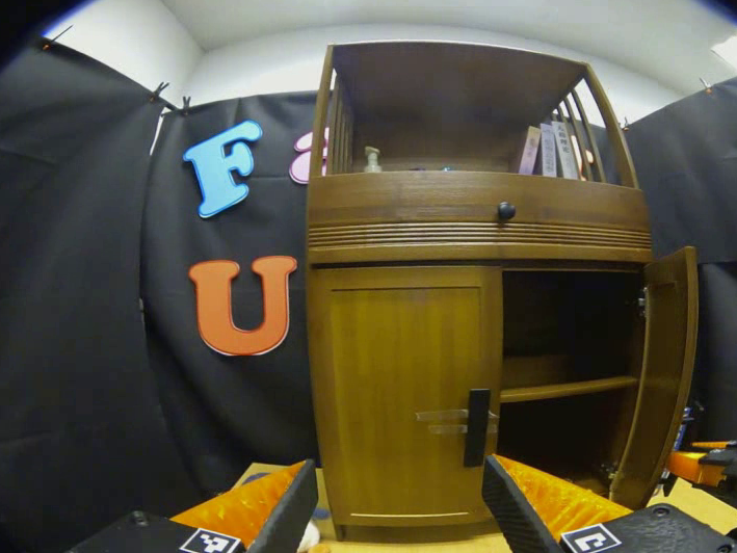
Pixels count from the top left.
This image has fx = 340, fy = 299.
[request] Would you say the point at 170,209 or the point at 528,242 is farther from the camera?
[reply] The point at 170,209
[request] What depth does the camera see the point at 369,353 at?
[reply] 41.9 cm
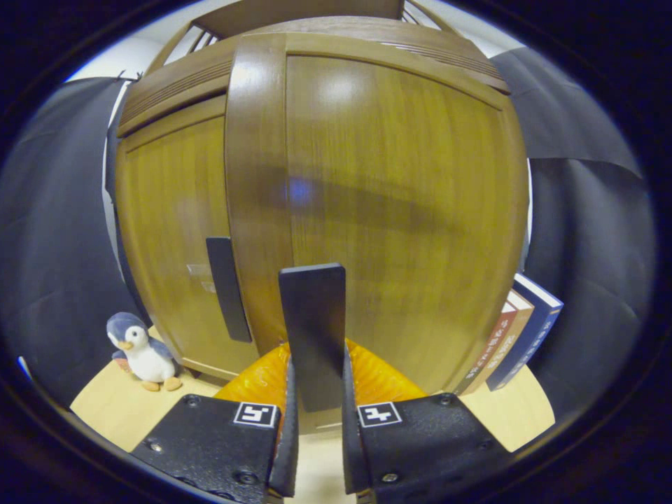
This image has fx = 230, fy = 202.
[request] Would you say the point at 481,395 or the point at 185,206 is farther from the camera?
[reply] The point at 481,395
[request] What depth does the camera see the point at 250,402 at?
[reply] 6.3 cm
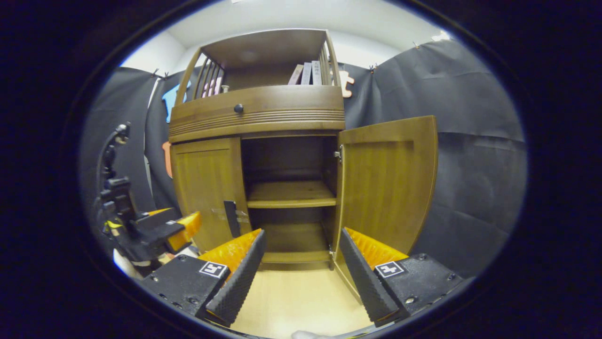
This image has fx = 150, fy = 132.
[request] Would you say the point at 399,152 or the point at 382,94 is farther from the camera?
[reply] The point at 382,94
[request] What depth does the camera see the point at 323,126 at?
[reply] 37.4 cm
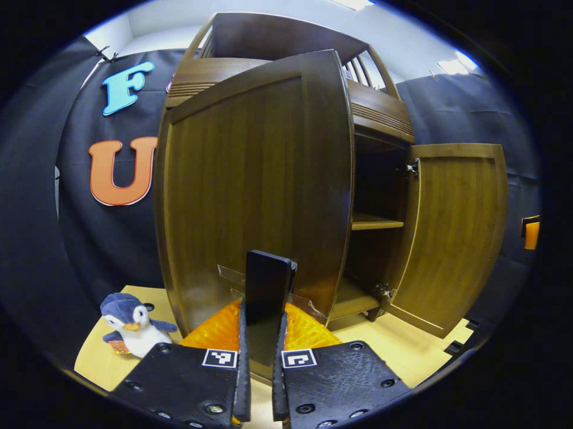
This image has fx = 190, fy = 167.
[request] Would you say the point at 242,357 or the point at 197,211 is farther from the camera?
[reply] The point at 197,211
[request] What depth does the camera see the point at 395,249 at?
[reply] 41.5 cm
